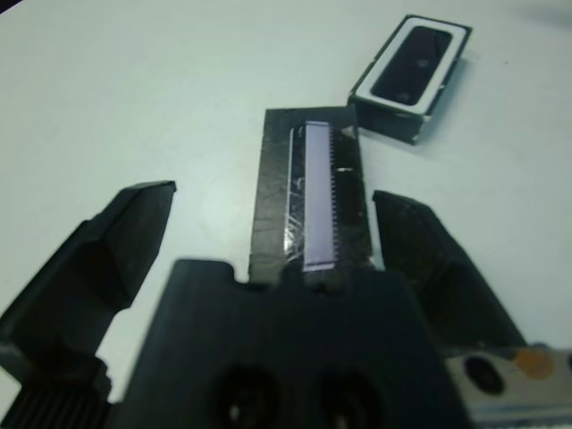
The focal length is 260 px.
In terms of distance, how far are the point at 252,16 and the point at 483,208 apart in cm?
27.2

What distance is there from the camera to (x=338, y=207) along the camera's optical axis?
12.5 centimetres

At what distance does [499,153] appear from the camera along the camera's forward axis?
158mm

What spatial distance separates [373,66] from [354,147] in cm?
7.5

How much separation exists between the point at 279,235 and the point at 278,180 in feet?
0.103

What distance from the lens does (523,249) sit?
130 mm

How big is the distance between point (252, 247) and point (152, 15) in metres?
0.326

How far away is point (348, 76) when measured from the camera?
0.680ft

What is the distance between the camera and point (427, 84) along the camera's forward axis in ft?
0.532

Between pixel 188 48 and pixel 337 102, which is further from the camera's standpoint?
pixel 188 48

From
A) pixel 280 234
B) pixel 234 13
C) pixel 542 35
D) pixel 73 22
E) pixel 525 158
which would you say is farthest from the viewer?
pixel 73 22

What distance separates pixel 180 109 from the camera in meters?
0.212

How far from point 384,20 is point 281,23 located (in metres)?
0.096

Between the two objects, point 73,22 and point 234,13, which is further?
point 73,22

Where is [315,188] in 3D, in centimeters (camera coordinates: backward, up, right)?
(-13.2, 1.4, 2.2)

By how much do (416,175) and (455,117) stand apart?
0.058 meters

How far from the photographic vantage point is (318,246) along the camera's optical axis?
0.117 m

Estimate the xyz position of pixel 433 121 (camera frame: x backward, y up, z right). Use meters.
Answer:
(-0.175, 0.063, 0.108)

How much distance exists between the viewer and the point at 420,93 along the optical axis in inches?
6.27

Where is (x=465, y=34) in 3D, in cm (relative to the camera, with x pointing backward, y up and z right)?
(-18.2, 12.8, 13.7)

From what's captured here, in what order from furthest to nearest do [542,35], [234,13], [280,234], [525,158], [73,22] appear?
1. [73,22]
2. [234,13]
3. [542,35]
4. [525,158]
5. [280,234]

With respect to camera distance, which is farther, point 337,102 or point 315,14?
point 315,14

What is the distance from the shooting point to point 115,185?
0.597 ft
